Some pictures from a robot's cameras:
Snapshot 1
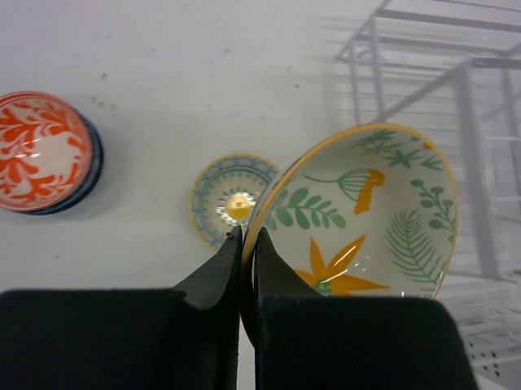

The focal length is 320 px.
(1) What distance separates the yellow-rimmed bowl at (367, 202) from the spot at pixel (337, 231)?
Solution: 1.0 inches
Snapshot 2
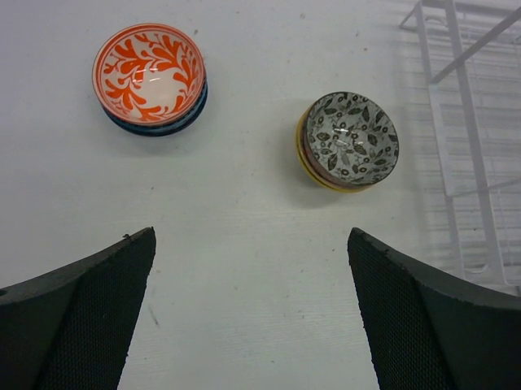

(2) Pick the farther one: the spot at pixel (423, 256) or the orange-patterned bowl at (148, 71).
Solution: the spot at pixel (423, 256)
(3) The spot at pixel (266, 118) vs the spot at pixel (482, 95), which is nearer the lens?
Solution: the spot at pixel (266, 118)
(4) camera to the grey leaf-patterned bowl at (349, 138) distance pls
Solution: 16.3 inches
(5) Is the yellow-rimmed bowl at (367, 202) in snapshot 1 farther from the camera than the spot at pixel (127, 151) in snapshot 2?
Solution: no
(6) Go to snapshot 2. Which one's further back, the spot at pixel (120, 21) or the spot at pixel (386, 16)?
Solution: the spot at pixel (386, 16)
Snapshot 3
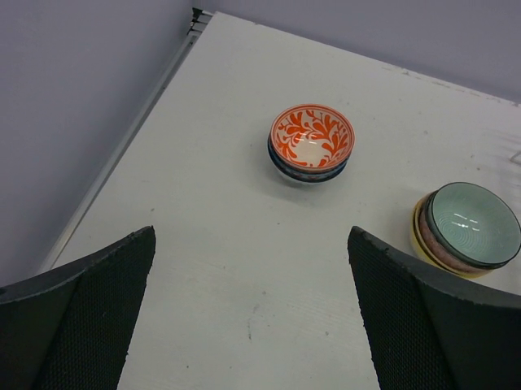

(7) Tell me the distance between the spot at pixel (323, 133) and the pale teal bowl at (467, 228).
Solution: 9.2 inches
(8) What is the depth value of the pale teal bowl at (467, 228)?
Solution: 15.8 inches
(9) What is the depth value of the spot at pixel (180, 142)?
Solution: 20.0 inches
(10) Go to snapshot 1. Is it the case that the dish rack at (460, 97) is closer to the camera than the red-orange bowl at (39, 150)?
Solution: yes
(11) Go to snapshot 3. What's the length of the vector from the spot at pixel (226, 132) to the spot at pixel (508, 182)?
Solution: 19.6 inches
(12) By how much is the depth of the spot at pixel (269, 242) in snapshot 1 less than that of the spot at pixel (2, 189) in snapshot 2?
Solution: 9.1 inches
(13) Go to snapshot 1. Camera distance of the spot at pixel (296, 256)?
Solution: 7.1 inches
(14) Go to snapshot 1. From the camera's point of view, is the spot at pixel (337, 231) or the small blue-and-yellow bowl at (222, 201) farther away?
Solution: the small blue-and-yellow bowl at (222, 201)
